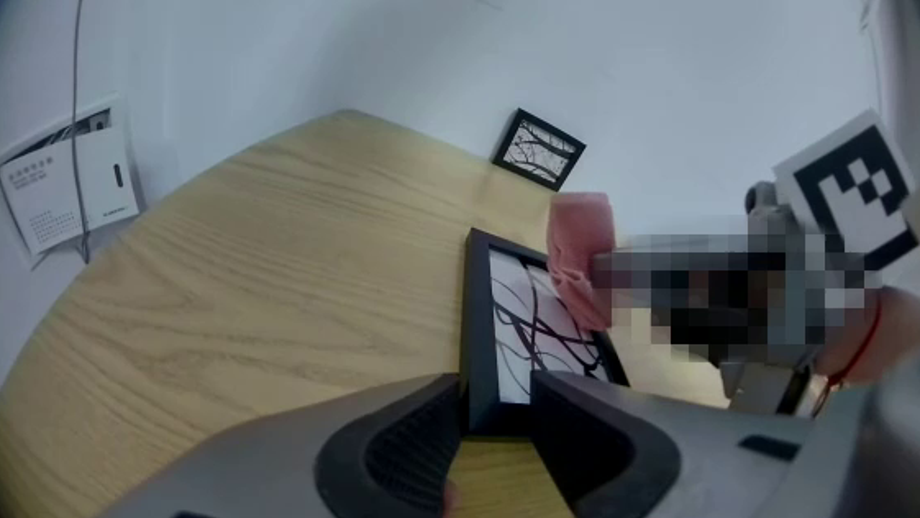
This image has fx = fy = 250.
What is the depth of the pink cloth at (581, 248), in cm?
18.3
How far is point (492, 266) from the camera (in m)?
0.183
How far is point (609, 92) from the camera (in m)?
0.386
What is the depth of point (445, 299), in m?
0.149
